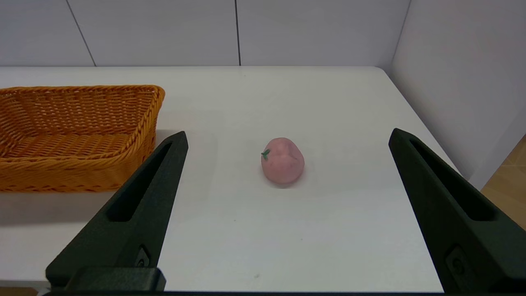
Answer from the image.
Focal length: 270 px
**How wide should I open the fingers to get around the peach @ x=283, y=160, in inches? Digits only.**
2.9

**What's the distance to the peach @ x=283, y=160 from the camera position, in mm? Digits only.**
441

